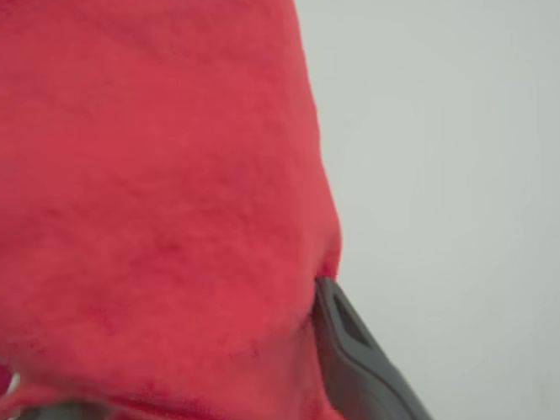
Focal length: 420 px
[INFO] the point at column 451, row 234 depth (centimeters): 56
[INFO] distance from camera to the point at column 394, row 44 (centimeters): 58
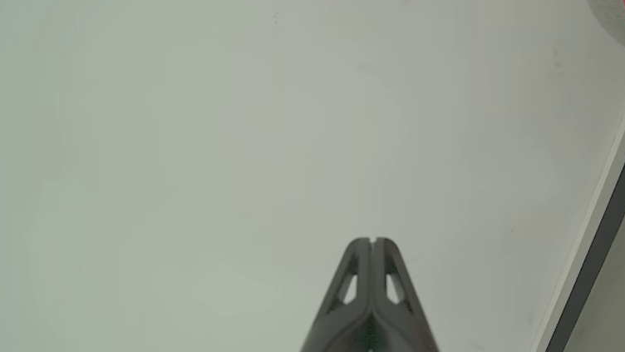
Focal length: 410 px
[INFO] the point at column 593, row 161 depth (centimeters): 61
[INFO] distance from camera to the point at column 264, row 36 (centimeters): 59
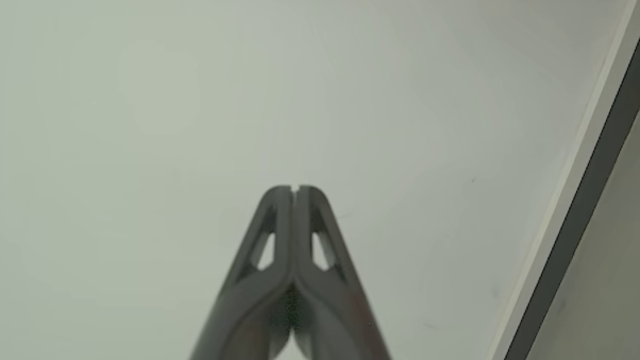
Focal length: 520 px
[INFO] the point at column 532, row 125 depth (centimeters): 70
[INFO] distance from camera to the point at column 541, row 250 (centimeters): 80
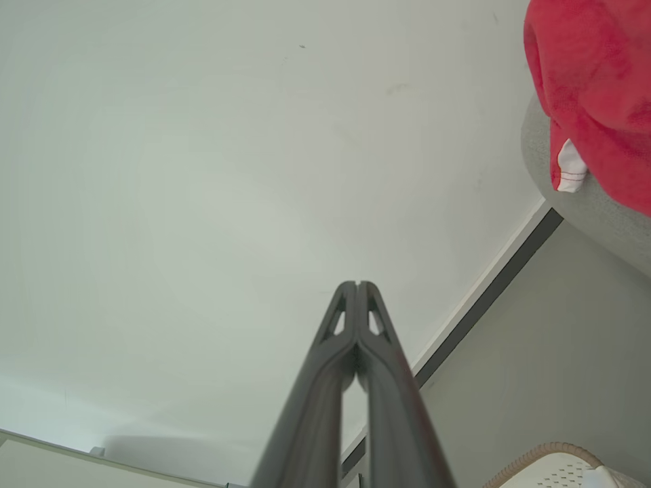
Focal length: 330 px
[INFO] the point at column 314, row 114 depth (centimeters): 58
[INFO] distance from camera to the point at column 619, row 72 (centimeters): 16
